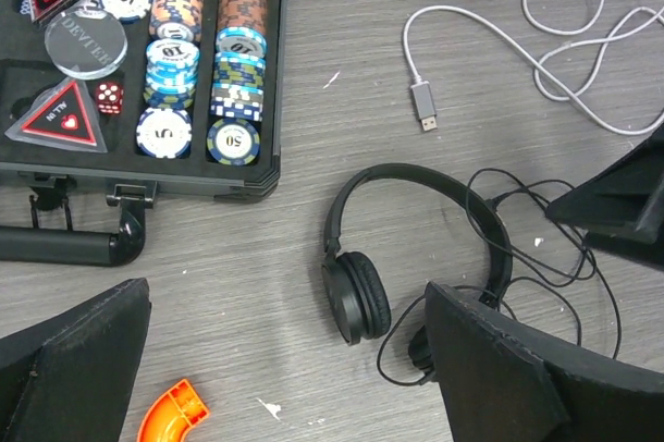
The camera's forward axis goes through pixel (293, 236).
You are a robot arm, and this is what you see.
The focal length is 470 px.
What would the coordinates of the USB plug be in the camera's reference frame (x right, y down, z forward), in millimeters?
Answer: [121, -125, 436]
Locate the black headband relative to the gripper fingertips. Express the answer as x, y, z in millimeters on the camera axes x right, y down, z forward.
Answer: [126, -68, 267]
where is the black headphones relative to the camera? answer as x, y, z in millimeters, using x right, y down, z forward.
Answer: [42, 34, 333]
